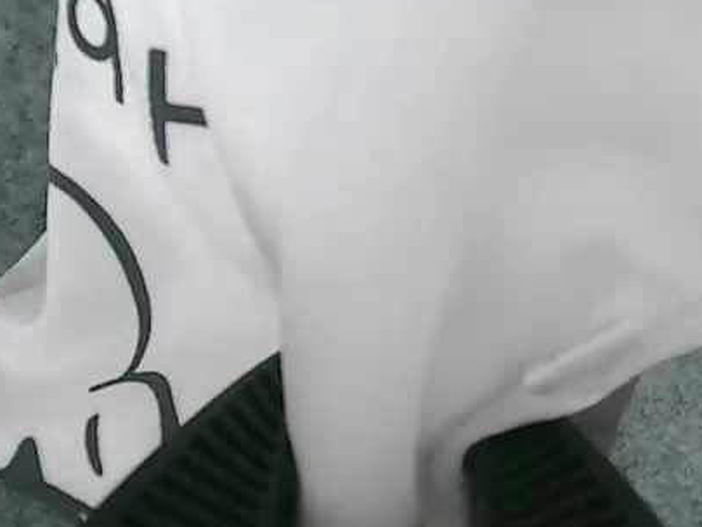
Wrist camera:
(1) distance camera the spot at pixel 253,467
[A] 52 millimetres [B] 101 millimetres
Solution: B
(2) distance camera the spot at pixel 198,455
[A] 54 millimetres [B] 101 millimetres
Solution: B
(3) distance camera the spot at pixel 695,517
[A] 390 millimetres [B] 671 millimetres [C] 227 millimetres
Solution: C
(4) distance camera the spot at pixel 219,512
[A] 45 millimetres [B] 93 millimetres
Solution: B
(5) distance camera the spot at pixel 663,371
[A] 216 millimetres [B] 410 millimetres
Solution: A
(6) distance camera the spot at pixel 567,500
[A] 19 millimetres [B] 43 millimetres [C] 9 millimetres [D] 93 millimetres
Solution: D
(7) At what distance from the camera does the spot at pixel 512,496 appear?
[A] 44 millimetres [B] 95 millimetres [C] 21 millimetres
Solution: B
